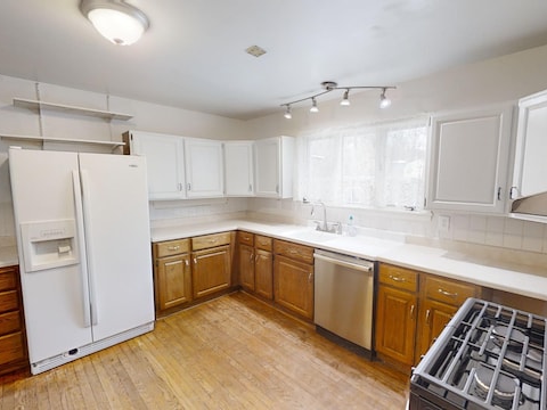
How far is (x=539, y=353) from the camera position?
1015 millimetres

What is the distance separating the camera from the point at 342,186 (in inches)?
122

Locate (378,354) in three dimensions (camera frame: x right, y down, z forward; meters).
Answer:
(0.88, 1.24, 2.19)

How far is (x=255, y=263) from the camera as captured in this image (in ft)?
10.8

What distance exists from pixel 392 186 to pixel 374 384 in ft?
5.64

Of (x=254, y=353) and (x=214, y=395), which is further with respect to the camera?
(x=254, y=353)

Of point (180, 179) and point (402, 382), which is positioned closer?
point (402, 382)

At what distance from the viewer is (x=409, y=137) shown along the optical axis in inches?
98.5

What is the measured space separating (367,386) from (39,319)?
2.57 metres

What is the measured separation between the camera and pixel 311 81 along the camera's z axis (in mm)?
2555

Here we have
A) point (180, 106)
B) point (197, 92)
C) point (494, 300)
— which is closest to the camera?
point (494, 300)

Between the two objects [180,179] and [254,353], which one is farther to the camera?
[180,179]

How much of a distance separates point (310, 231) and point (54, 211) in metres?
2.38

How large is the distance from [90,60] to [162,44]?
72cm

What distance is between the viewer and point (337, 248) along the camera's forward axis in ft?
7.78

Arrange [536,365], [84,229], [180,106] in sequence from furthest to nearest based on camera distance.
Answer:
[180,106], [84,229], [536,365]

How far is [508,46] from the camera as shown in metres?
1.80

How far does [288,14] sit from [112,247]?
231 centimetres

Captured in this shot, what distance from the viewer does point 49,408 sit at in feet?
6.09

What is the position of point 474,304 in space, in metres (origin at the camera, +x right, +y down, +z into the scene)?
(1.07, 0.53, 1.38)

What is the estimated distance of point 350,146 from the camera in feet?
9.80

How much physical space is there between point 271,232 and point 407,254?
1.46 m

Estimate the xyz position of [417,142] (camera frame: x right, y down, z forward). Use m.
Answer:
(1.35, -0.58, 2.45)
